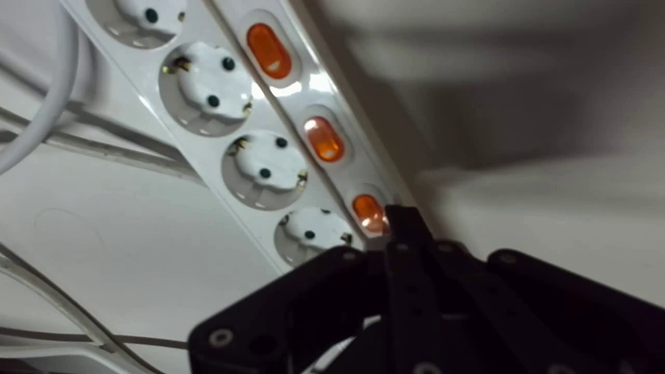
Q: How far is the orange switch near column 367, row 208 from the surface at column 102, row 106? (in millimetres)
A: 153 mm
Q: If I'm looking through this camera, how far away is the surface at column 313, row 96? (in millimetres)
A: 155 mm
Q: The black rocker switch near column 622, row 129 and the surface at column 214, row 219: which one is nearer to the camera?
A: This photo doesn't show any black rocker switch.
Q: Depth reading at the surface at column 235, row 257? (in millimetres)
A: 246 mm
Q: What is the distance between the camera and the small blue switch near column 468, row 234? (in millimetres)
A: I can't see the small blue switch here.
